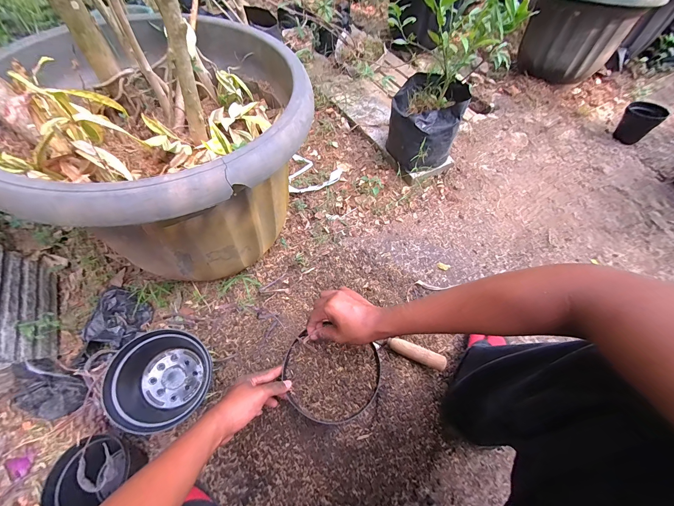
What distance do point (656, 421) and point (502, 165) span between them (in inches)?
44.56

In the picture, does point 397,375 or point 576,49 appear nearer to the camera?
point 397,375

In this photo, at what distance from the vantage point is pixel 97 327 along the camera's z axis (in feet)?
2.369

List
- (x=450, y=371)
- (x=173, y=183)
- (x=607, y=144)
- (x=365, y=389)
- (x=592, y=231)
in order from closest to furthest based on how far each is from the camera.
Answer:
(x=173, y=183) → (x=365, y=389) → (x=450, y=371) → (x=592, y=231) → (x=607, y=144)

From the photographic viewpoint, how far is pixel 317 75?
147.8 centimetres

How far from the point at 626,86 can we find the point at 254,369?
2455mm

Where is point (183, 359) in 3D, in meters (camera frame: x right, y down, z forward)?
(-0.355, 0.246, 0.658)

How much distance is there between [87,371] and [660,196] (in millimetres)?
1865

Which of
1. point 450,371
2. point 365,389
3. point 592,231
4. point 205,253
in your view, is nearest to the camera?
point 365,389

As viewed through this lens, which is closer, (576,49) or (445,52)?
(445,52)

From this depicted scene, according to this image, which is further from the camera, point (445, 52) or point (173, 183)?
point (445, 52)

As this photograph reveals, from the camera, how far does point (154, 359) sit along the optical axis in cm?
64.0

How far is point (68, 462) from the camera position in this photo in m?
0.507

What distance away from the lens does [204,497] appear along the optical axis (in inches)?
21.16

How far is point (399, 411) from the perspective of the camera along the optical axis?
570 mm

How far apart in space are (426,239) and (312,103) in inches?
22.28

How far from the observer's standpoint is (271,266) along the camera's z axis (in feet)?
2.812

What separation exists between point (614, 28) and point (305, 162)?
1635 mm

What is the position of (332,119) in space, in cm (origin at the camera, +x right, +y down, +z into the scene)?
(-1.8, -58.5, 125.1)

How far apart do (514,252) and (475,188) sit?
289mm

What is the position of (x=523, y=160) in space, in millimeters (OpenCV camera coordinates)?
(766, -380, 1165)

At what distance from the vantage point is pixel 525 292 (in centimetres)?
30.8

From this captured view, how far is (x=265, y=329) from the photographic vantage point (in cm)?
68.0
